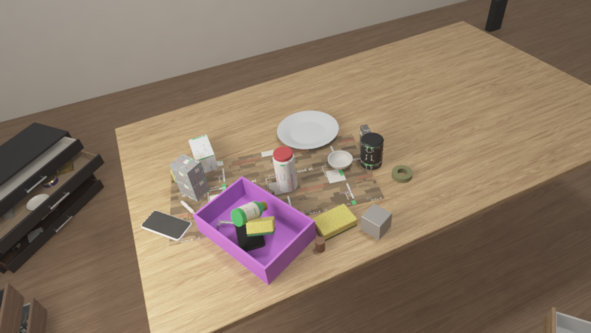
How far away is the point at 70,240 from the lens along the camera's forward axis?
233.6 centimetres

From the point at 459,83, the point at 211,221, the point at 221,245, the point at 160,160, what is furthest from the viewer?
the point at 459,83

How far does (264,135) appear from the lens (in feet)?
5.110

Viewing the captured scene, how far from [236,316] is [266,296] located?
0.090m

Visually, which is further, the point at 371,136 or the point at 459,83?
the point at 459,83

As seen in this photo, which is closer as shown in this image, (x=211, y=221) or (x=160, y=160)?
(x=211, y=221)

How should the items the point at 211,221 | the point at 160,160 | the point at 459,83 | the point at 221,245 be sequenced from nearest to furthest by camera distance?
the point at 221,245, the point at 211,221, the point at 160,160, the point at 459,83

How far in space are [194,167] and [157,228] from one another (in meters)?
0.219

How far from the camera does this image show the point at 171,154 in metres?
1.524

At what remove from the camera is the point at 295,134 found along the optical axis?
5.036 ft

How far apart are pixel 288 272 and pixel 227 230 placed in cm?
24.0

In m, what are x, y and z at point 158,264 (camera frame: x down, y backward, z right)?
(0.282, -1.165, -0.394)

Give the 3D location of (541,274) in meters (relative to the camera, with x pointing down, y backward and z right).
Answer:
(0.511, -1.914, 1.163)

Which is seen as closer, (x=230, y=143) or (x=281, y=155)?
(x=281, y=155)

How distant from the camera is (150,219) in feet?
4.208

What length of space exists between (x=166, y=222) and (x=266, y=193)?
33.0 centimetres

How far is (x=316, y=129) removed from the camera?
1.544m

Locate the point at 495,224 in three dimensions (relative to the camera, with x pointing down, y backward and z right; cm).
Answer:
(30.6, -214.7, 106.3)

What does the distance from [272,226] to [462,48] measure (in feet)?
4.499

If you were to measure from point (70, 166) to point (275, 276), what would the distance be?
5.926ft

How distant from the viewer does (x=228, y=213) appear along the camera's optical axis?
1278 millimetres

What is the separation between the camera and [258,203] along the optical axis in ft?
3.852

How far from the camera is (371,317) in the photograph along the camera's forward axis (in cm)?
183.7
